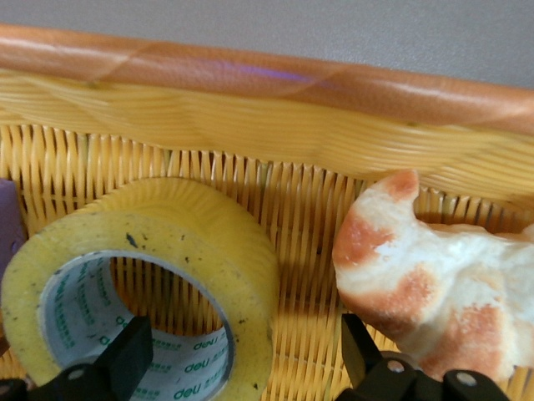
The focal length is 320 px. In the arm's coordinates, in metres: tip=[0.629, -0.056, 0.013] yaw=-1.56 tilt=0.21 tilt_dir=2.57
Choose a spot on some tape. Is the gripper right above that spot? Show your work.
Tape: pixel (209, 250)
Where the gripper would land: (247, 319)
Gap right in the image ≈ -0.005 m
Gap up in the image ≈ 0.055 m
Image right, in the arm's axes = (cos(yaw), sin(yaw)) = (cos(-1.56), sin(-1.56)) = (0.011, -1.000)
Image up, in the arm's axes = (-sin(yaw), cos(yaw)) = (1.000, 0.011)
Move = gap right × image right + gap up × image up = -0.005 × (0.011, -1.000) + 0.055 × (1.000, 0.011) = (0.055, 0.006) m
Target = tip + move = (0.629, -0.056) + (0.055, 0.006) = (0.684, -0.050) m
Length of the move = √(0.055² + 0.006²) = 0.055 m
Lined up (within 0.02 m)? 0.055 ≥ 0.02, so no
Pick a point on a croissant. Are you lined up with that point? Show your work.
Croissant: pixel (433, 283)
Where the gripper would land: (247, 319)
Gap right in the image ≈ 0.073 m
Gap up in the image ≈ 0.042 m
Image right, in the arm's axes = (cos(yaw), sin(yaw)) = (cos(-1.56), sin(-1.56)) = (0.011, -1.000)
Image up, in the arm's axes = (-sin(yaw), cos(yaw)) = (1.000, 0.011)
Move = gap right × image right + gap up × image up = 0.073 × (0.011, -1.000) + 0.042 × (1.000, 0.011) = (0.043, -0.073) m
Target = tip + move = (0.629, -0.056) + (0.043, -0.073) = (0.672, -0.129) m
Length of the move = √(0.043² + (-0.073)²) = 0.085 m
Lined up (within 0.02 m)? 0.085 ≥ 0.02, so no
